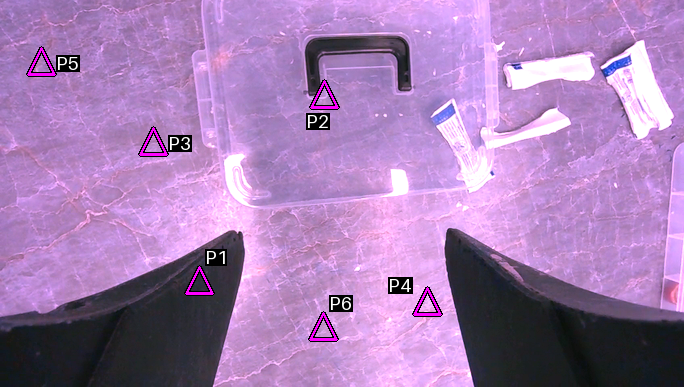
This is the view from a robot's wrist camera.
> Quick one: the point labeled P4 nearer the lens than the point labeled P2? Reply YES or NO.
NO
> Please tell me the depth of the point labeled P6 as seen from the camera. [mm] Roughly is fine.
305
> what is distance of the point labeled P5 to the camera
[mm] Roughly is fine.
240
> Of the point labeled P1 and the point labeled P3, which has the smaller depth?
point labeled P1
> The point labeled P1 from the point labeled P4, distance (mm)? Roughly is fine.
256
